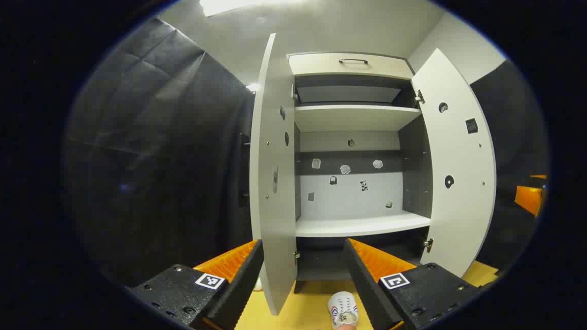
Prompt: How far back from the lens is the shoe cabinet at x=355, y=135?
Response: 68.2 centimetres

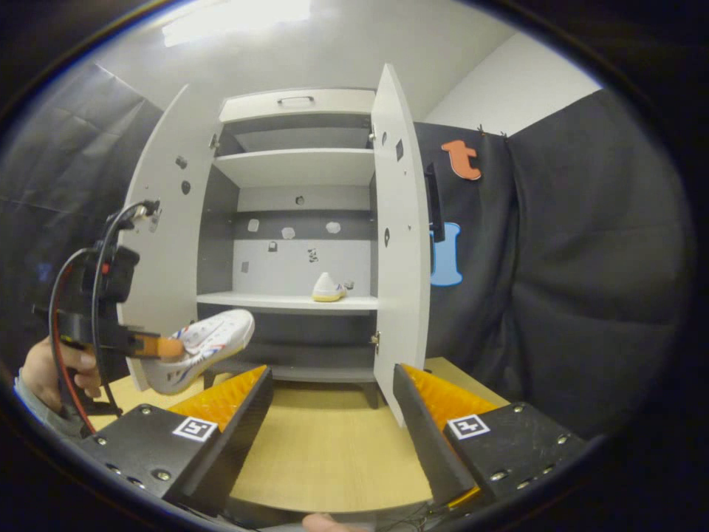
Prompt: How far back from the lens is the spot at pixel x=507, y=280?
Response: 99.6 centimetres

